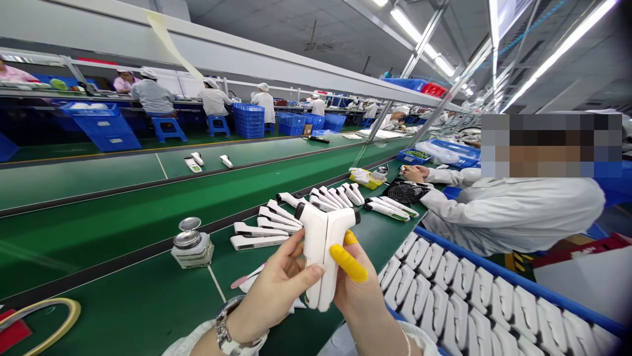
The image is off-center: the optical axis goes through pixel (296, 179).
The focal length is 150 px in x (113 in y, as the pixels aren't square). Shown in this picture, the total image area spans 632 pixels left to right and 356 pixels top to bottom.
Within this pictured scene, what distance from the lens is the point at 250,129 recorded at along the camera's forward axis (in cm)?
307.3

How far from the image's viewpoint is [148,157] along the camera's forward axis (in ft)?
2.559

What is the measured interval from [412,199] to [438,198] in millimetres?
104

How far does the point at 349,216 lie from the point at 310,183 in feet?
1.609

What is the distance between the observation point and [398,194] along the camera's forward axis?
0.628 m

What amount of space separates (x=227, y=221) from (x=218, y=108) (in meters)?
3.195

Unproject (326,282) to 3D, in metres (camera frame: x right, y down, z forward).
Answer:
(0.033, 0.152, 0.171)

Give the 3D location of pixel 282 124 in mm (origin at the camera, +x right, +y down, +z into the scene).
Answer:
(-335, -1783, 3801)

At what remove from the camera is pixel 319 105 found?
403.3 cm

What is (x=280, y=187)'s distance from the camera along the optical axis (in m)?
0.628

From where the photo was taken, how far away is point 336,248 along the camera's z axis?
0.547 feet

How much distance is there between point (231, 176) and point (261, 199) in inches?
10.35

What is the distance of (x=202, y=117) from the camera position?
4.075 meters

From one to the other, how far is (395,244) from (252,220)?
0.430 m

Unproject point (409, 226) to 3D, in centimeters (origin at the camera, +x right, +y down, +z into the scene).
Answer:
(38.7, 21.5, 52.7)

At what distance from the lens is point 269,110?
3256mm

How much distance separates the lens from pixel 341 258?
165 millimetres

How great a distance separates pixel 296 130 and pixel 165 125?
260.0 cm
